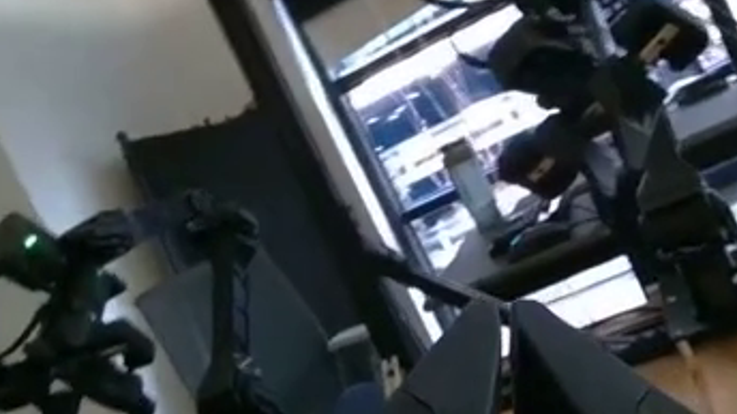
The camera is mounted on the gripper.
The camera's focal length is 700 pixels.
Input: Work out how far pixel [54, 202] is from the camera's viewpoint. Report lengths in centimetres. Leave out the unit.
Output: 285.4
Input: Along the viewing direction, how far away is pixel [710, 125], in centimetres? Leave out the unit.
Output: 109.1
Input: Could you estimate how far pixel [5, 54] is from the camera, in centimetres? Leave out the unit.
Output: 295.5
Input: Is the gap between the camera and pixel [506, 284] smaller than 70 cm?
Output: No
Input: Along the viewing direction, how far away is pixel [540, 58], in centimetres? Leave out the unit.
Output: 51.1
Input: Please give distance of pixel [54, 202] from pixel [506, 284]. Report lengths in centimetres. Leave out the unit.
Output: 222.6
